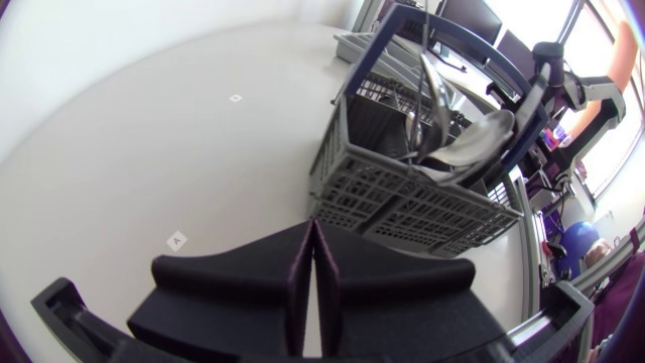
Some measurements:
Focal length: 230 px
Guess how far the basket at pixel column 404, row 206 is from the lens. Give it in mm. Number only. 188
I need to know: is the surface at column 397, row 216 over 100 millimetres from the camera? yep
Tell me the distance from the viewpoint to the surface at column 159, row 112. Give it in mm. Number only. 272
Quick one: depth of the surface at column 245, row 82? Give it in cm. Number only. 37.1
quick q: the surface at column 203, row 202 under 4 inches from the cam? nope
